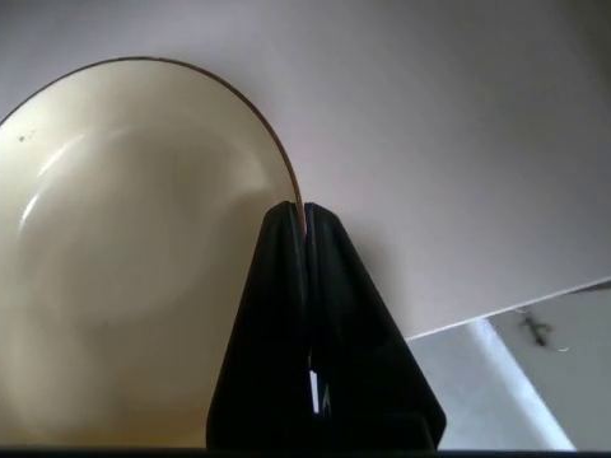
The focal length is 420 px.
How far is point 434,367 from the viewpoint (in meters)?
0.542

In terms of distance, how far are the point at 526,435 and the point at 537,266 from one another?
0.453 meters

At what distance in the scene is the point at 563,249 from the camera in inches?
6.15

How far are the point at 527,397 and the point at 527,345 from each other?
0.165 m

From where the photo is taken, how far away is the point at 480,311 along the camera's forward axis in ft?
0.514

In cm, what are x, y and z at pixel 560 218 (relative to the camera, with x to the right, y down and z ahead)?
(9.2, -0.4, 15.9)

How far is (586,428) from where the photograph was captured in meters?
0.364

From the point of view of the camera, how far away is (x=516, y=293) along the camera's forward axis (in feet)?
0.513

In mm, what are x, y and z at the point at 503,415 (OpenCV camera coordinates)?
(234, 222, 515)

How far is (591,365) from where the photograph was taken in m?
0.303

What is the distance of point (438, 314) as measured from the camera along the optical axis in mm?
156

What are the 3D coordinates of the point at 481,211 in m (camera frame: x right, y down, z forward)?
(0.065, -0.006, 0.161)

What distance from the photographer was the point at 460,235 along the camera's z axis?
0.523ft

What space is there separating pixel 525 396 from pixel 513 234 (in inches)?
17.54

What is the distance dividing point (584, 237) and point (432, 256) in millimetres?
53

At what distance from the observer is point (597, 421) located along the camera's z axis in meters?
0.336
